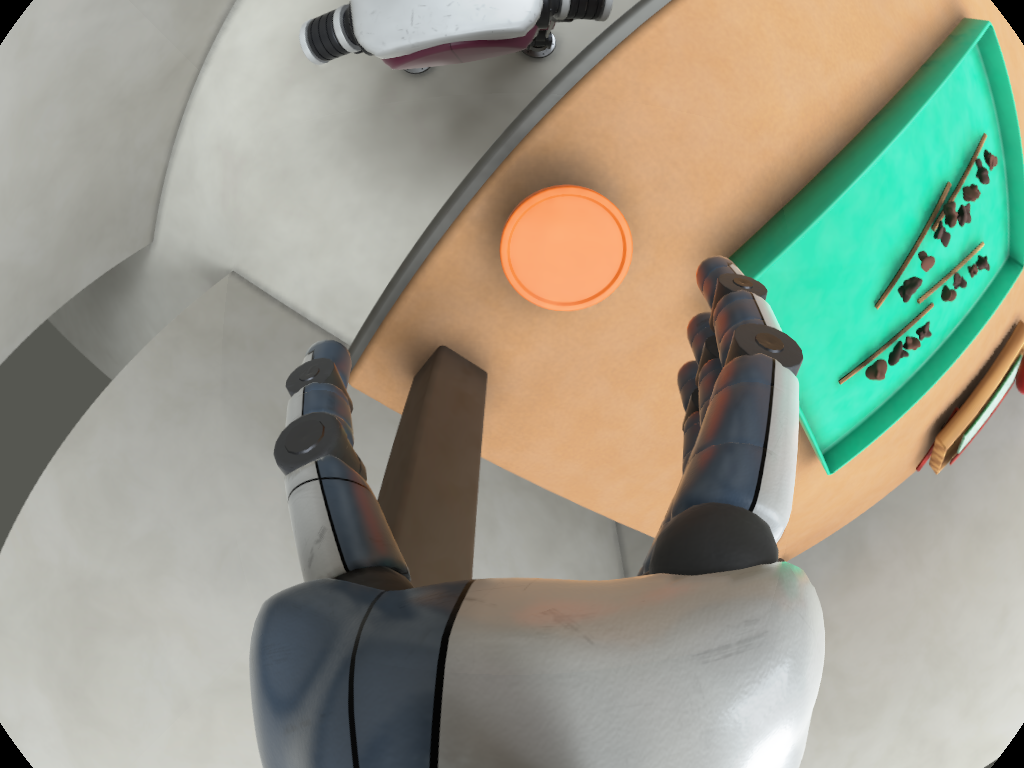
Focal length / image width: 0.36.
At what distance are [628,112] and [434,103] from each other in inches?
33.78

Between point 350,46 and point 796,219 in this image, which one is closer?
point 796,219

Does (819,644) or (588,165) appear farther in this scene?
(588,165)

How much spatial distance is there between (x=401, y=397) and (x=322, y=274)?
97.1 cm

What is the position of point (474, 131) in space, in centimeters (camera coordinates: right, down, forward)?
(-10.3, -69.5, 85.2)

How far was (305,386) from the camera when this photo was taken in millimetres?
108

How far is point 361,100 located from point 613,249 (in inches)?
39.70

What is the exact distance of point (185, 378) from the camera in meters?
0.754

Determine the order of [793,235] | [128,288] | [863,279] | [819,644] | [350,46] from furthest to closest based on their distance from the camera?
[128,288] > [350,46] > [863,279] > [793,235] > [819,644]

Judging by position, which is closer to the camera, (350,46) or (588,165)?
(588,165)

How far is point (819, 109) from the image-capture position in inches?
7.19

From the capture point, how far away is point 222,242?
3.278 ft

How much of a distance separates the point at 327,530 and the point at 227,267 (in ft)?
4.976

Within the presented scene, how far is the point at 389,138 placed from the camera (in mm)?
851

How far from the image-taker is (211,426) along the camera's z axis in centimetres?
75.2

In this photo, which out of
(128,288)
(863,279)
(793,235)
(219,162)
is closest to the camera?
(793,235)

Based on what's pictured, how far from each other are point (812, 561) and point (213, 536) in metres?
1.770

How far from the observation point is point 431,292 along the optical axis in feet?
1.048

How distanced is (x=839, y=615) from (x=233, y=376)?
204.2cm

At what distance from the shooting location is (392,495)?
0.237 meters

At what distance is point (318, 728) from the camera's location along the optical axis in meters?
0.021

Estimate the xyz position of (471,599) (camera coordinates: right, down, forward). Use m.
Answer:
(-0.004, 0.023, 0.035)

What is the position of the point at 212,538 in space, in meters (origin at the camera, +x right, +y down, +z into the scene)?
(-0.688, 0.355, 0.601)
